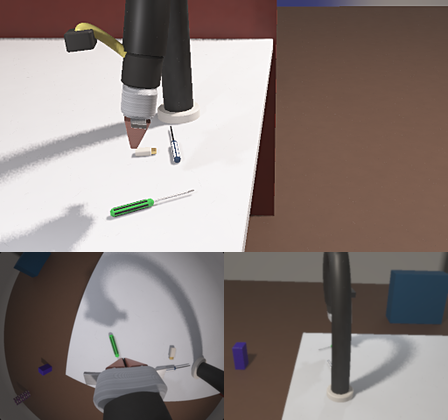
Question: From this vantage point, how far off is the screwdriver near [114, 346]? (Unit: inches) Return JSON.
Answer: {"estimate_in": 9.2}

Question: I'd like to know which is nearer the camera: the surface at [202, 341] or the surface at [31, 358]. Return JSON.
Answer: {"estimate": "surface at [202, 341]"}

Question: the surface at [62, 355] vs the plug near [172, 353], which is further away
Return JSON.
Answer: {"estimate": "surface at [62, 355]"}

